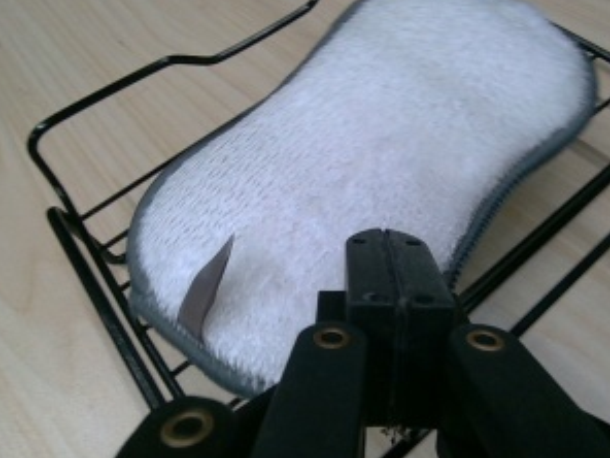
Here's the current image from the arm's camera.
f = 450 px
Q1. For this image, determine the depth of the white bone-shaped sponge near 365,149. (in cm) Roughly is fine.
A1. 14 cm.

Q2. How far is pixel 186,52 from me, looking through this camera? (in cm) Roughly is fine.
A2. 25 cm, roughly.

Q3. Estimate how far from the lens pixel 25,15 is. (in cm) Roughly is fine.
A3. It's 30 cm away.

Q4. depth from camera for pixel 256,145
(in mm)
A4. It's 142 mm away.

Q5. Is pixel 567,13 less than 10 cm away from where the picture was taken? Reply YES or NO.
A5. NO

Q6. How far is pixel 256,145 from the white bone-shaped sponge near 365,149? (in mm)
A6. Roughly 34 mm in a straight line.

